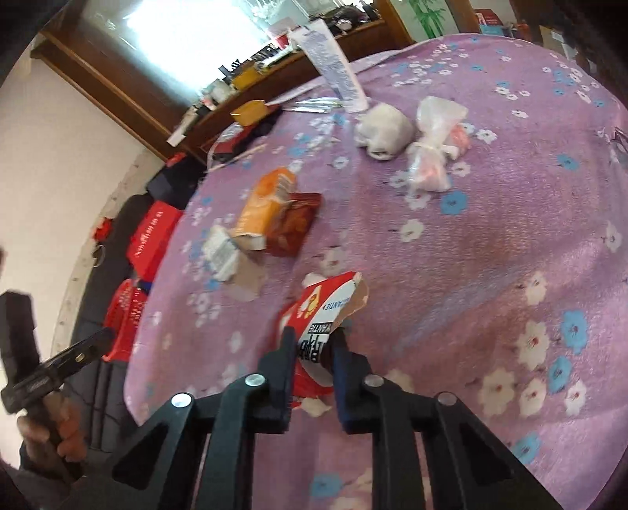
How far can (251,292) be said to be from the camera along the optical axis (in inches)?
9.48

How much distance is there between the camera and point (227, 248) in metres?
0.241

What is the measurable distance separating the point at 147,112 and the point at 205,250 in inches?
52.27

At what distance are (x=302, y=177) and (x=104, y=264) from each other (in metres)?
1.357

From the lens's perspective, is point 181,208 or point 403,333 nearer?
point 403,333

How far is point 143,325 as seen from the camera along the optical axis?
373 mm

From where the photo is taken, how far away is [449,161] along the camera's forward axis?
179mm

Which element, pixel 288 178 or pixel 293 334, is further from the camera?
pixel 288 178

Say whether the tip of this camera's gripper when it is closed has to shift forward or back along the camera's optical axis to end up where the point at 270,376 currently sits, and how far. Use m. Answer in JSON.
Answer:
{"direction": "back", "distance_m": 0.048}

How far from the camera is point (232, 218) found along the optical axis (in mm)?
346

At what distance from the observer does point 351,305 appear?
114mm

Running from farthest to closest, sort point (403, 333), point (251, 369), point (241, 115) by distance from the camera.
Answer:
point (241, 115) > point (251, 369) > point (403, 333)

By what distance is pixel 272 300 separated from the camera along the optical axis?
0.219 m

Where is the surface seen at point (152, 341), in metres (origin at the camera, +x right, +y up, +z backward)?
(-0.263, -0.117, -0.328)

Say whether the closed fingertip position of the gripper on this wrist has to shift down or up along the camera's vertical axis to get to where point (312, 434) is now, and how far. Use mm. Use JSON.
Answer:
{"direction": "down", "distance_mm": 75}

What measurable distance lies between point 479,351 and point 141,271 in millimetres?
1182

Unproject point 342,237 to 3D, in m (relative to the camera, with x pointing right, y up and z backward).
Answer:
(0.029, 0.030, -0.208)

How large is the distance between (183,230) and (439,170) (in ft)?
1.528

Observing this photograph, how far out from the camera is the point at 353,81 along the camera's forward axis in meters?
0.264

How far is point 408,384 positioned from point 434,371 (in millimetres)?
17

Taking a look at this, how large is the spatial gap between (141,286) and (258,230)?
3.520ft

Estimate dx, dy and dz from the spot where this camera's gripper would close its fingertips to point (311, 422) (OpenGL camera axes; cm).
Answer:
(0.0, -6.8, -1.4)

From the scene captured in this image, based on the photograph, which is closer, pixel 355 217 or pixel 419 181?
pixel 419 181

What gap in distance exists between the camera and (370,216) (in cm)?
19.9

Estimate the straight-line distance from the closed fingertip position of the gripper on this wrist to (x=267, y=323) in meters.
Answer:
0.090

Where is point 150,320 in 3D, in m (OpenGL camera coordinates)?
(-0.289, -0.090, -0.362)

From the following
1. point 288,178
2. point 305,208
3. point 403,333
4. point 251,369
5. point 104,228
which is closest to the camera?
point 403,333
